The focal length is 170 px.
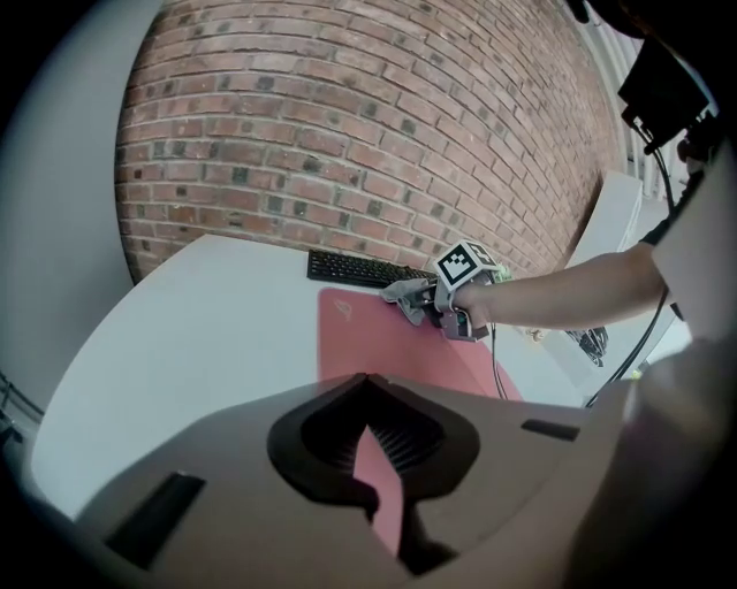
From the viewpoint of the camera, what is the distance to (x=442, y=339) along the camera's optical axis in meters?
0.340

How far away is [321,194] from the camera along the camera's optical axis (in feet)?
1.323

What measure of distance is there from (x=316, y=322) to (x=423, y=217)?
1.443 ft

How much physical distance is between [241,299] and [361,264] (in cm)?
30.3

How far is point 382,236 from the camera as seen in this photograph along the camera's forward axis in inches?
19.93

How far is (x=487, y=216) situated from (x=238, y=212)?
80.1cm

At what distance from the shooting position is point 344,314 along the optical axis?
1.014 ft

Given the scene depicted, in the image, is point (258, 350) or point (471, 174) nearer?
point (258, 350)

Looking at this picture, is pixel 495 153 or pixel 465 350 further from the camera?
pixel 495 153

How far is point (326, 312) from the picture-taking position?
298 millimetres

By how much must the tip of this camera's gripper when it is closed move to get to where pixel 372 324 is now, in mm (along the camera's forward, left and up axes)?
(200, -5, -9)

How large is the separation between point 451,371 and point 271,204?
21.68 inches

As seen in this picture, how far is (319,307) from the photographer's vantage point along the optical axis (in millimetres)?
301

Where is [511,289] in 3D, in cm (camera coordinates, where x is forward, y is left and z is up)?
(21.0, -21.5, 0.2)

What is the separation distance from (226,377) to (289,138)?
1.571ft

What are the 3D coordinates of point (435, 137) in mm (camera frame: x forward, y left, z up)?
(357, -191, 415)

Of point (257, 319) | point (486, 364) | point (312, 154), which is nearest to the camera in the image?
point (257, 319)

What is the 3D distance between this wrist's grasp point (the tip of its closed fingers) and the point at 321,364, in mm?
130

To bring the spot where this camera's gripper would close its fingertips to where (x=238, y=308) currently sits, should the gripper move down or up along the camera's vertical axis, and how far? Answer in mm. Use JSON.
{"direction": "up", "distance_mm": 25}

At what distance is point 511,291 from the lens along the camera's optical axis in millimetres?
209

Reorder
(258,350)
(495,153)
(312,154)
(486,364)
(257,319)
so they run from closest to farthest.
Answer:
(258,350) < (257,319) < (486,364) < (312,154) < (495,153)

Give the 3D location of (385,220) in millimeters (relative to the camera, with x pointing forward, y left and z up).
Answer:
(478, -58, 205)

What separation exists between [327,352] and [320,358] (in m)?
0.014

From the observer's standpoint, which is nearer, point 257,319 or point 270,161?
point 257,319

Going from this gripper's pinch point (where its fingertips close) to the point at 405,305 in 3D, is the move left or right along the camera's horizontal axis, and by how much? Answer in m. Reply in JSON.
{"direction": "right", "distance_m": 0.080}

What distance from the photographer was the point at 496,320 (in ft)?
0.758

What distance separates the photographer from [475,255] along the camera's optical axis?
0.772 ft
